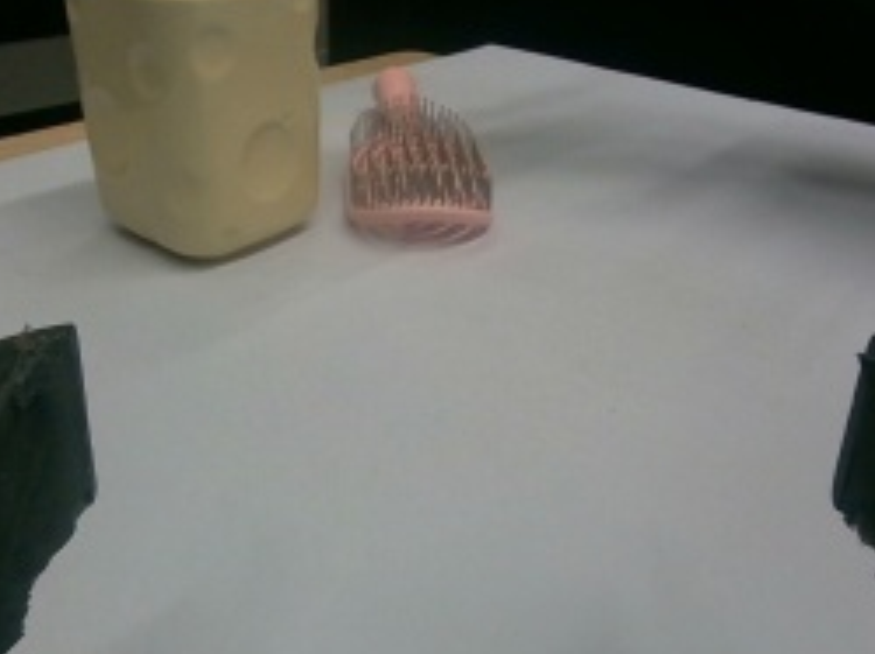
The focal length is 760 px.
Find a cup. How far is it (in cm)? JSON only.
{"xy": [194, 29], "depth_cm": 27.4}
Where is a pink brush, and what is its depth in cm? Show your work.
Location: (421, 176)
Edge pixels: (351, 153), (481, 153)
Span in pixels = 481 - 351 = 130 px
Actual span ≈ 6.5 cm
Distance = focal length * actual span / span in pixels = 760 * 6.5 / 130 = 38.0 cm
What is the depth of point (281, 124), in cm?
32.0
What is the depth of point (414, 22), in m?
1.50
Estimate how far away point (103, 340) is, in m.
0.28
